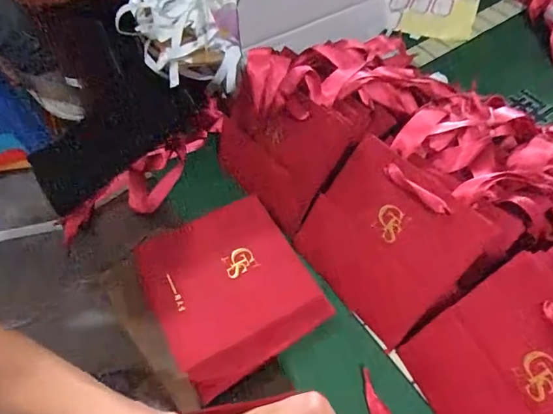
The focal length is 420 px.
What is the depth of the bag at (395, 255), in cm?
37.8
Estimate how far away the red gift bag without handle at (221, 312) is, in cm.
40.5
